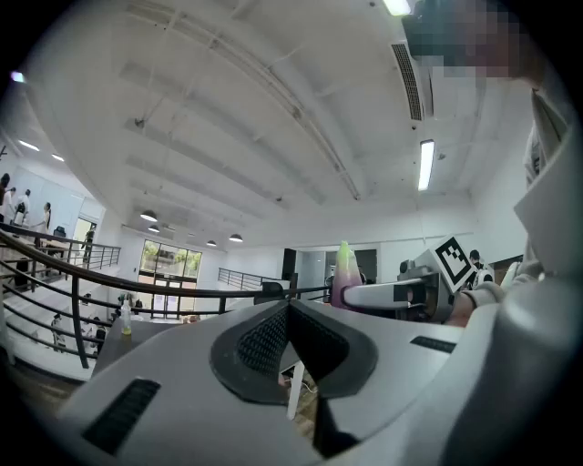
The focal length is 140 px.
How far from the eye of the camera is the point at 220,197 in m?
4.230

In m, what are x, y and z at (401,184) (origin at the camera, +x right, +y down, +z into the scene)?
(2.476, -0.967, 2.344)

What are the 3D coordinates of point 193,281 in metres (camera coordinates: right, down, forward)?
(-4.567, 2.614, 5.824)

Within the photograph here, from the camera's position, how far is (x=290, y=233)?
437.6cm

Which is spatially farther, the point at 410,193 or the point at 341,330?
the point at 410,193

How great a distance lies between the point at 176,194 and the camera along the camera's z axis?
398.0cm

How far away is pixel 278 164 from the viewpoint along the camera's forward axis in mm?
2601

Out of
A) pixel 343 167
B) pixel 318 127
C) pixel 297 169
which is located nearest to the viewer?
pixel 318 127

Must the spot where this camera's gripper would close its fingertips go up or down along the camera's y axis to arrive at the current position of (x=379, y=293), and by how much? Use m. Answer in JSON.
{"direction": "down", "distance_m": 0.022}

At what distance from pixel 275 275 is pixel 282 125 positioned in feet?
14.036

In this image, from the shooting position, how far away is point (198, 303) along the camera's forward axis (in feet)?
18.725

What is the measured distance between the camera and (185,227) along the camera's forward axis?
5.562 metres

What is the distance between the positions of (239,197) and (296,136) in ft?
9.518

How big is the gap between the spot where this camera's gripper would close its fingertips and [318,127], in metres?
2.090

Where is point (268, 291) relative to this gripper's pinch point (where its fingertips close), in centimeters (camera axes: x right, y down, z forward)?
(-19.3, 61.4, 126.9)

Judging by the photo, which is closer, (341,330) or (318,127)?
(341,330)

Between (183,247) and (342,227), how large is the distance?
6.700 metres

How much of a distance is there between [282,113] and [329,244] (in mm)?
2932

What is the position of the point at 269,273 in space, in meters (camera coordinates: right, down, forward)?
(-0.595, 1.607, 4.809)

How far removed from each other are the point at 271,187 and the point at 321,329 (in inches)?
150.65

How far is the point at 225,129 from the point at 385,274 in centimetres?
383.2

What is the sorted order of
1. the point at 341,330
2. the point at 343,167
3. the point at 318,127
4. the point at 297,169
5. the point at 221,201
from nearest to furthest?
1. the point at 341,330
2. the point at 318,127
3. the point at 343,167
4. the point at 297,169
5. the point at 221,201

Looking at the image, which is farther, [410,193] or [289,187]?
[289,187]

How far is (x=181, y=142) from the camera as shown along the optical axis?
2197mm

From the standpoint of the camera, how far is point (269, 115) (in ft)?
5.550

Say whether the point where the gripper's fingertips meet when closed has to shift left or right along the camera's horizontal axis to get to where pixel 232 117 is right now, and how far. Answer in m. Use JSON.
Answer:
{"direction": "left", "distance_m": 0.852}

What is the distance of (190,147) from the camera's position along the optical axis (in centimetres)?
238.2
